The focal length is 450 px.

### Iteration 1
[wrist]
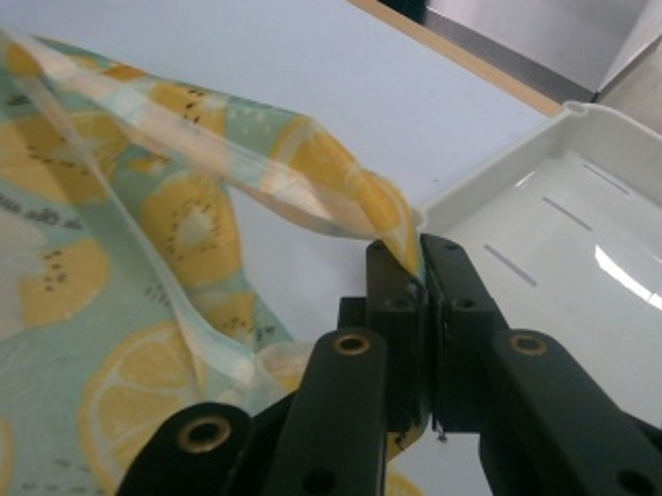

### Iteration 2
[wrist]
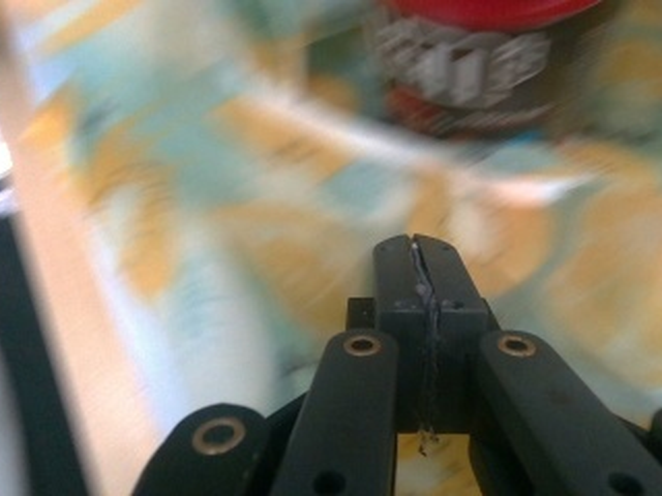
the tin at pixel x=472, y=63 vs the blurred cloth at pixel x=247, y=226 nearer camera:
the tin
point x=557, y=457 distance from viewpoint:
45 millimeters
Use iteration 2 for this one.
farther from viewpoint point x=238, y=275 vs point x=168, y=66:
point x=168, y=66
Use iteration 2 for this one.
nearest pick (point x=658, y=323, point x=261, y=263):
point x=658, y=323
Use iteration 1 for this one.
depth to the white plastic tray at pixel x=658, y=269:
243 millimeters
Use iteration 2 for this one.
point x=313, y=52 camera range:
160 millimeters
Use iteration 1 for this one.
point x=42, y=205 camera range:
222 millimeters
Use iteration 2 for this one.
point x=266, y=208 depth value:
151 millimeters
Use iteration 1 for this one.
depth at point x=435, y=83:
350 millimeters
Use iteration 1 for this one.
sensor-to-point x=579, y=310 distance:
223 millimeters
